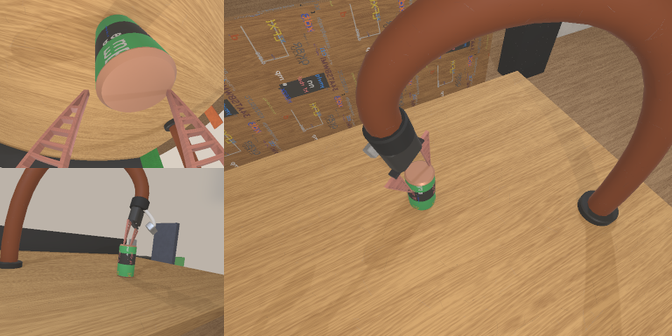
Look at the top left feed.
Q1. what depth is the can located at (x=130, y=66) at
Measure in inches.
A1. 3 inches

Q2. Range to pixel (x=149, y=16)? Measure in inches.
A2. 6 inches

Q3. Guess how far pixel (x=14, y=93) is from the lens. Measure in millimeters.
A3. 231 millimeters

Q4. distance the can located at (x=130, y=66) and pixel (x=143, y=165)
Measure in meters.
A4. 1.99 meters

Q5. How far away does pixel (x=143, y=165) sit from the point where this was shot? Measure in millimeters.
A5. 1534 millimeters

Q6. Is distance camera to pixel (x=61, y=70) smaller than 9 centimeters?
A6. no

